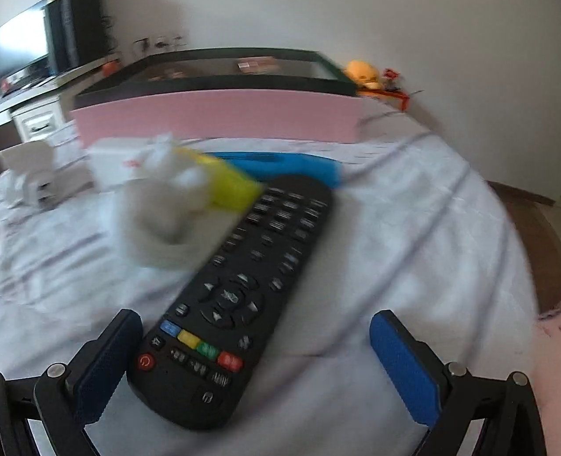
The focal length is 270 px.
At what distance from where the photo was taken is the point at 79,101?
0.185 meters

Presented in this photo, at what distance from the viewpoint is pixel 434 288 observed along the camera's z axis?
0.391 ft

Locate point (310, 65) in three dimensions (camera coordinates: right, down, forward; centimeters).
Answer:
(5.4, -25.6, 37.5)

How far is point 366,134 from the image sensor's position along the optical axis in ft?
0.815

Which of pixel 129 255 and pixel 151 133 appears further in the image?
pixel 151 133

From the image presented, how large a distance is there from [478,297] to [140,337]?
0.164 metres

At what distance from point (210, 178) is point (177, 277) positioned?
5.5 centimetres

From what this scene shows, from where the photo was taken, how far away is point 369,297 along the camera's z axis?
0.377ft

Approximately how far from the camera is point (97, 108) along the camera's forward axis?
193 millimetres

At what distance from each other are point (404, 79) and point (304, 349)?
4.911 feet

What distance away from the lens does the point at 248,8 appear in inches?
36.05

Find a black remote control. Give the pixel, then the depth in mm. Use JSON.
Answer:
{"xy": [234, 299], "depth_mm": 98}

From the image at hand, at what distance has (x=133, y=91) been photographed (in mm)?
189

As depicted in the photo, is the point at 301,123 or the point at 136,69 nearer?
the point at 301,123

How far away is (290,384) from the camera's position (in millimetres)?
85

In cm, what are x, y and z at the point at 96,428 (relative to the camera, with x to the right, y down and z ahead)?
(-6.4, 7.2, 6.0)

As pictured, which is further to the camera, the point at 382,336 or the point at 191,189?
the point at 191,189

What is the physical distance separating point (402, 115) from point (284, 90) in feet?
0.666

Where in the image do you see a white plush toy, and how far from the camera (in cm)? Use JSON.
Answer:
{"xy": [163, 216], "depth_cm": 10.8}

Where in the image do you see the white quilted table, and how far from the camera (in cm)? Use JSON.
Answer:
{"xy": [414, 242], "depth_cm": 14.3}
